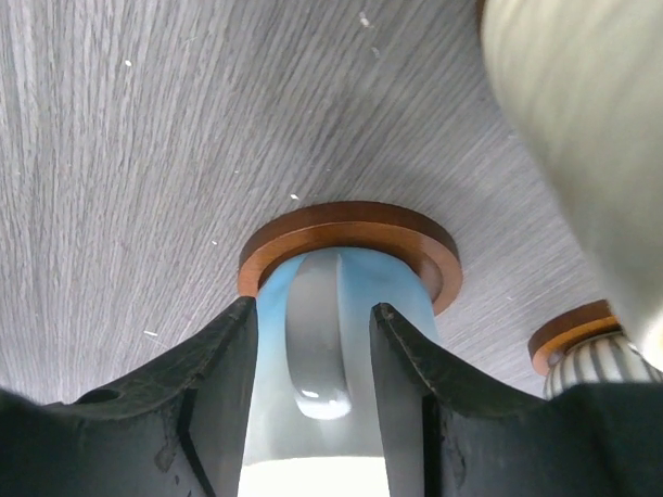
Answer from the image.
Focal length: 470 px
**Is the pale blue cup @ 390,290 more than 0.3 m from where the picture was taken?**
No.

**I want to know how far the pale blue cup @ 390,290 is from the spot at pixel 300,255. [metres] Roughly is fine.**
About 0.04 m.

**Which would the camera see as farther away: the spot at pixel 558,237 or the spot at pixel 540,327?**
The spot at pixel 540,327.

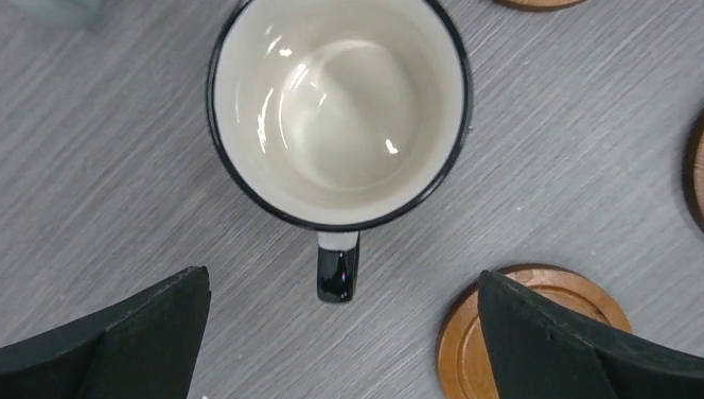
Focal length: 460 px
**Is the spot at pixel 78,33 more than 0.6 m from where the picture was taken?**
No.

**I want to know how far the cream cup @ 340,92 is from the desk @ 59,177. [metres] Roughly is fine.**
About 0.20 m.

**Which would the camera see as farther away: the cream cup @ 340,92 or the desk @ 59,177?**
The desk.

